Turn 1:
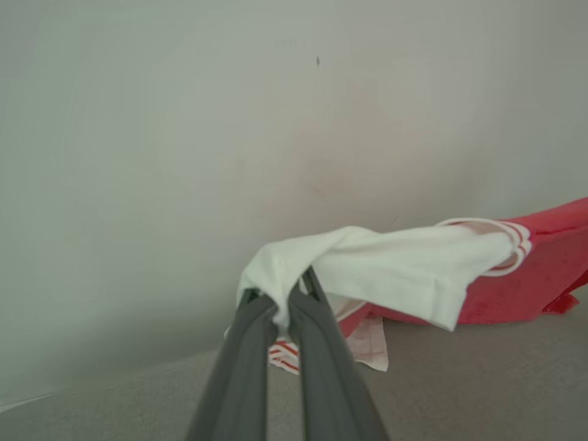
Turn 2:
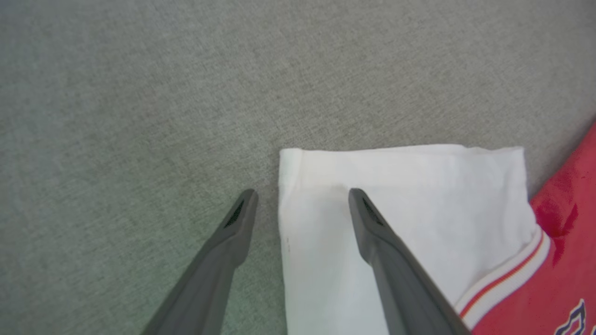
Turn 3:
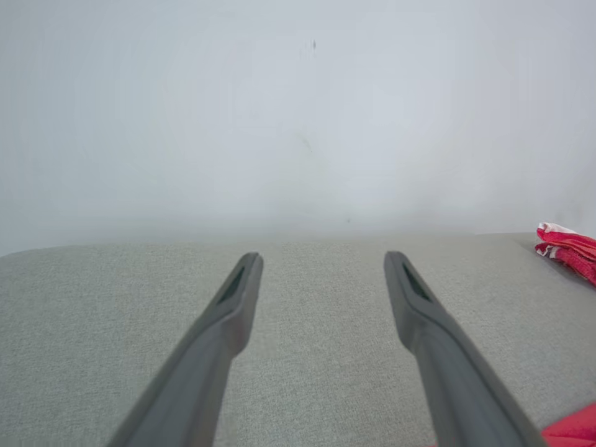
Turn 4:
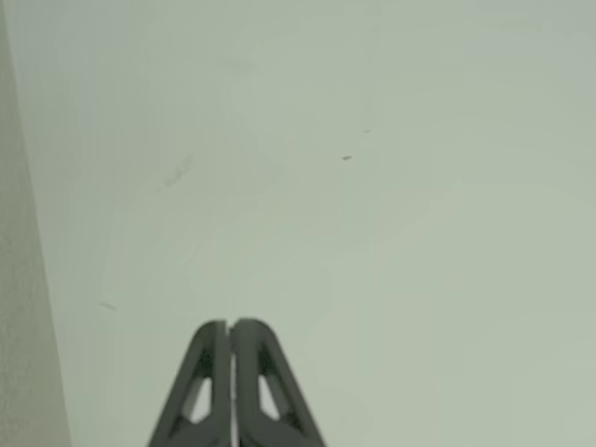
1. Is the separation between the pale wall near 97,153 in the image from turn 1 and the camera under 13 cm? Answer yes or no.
no
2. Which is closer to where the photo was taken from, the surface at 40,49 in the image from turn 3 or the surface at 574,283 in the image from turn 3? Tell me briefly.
It looks like the surface at 40,49 in the image from turn 3 is nearer.
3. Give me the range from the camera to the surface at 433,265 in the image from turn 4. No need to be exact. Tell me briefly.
Depth: 65 cm.
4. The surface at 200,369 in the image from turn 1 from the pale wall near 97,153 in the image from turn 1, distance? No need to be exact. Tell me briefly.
About 26 cm.
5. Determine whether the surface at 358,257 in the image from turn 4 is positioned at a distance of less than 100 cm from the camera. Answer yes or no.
yes
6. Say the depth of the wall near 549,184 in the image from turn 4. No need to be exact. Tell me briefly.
Roughly 61 cm from the viewpoint.
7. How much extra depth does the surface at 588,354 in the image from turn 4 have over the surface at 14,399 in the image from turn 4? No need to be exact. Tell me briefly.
My estimate is 38 cm.
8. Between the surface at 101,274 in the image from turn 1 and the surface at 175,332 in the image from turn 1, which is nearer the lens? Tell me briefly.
The surface at 101,274 in the image from turn 1, it seems.
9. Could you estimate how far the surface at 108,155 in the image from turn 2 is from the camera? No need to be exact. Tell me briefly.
Approximately 10 cm.
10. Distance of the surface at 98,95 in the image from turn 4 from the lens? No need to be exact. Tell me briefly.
Around 56 cm.
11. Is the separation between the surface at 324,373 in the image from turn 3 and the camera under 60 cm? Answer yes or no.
yes
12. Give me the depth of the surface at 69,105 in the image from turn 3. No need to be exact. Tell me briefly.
Somewhere near 44 cm.
